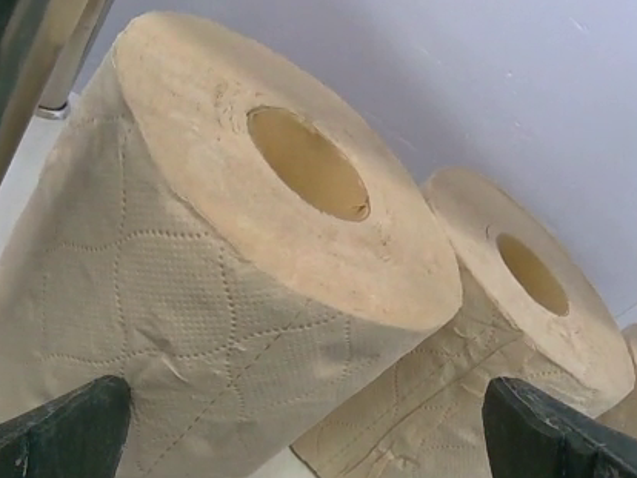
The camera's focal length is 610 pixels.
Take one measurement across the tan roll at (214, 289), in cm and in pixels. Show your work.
True size ≈ 9.2 cm
Edges: (45, 170), (355, 389)
Size in pixels = √((355 − 45)² + (389 − 170)²) = 380 px
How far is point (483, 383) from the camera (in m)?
0.198
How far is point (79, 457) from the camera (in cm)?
11.7
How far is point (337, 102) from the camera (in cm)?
20.1
